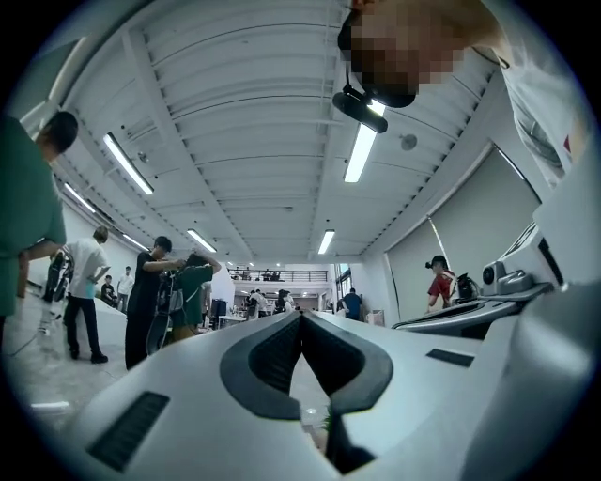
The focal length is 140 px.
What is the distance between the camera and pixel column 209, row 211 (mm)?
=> 2598 mm.
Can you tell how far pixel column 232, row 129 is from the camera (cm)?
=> 130.4 cm.
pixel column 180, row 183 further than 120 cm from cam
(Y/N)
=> Y.
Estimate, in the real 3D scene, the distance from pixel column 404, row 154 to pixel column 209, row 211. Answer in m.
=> 3.522 m.
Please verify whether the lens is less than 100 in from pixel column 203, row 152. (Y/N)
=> Y.
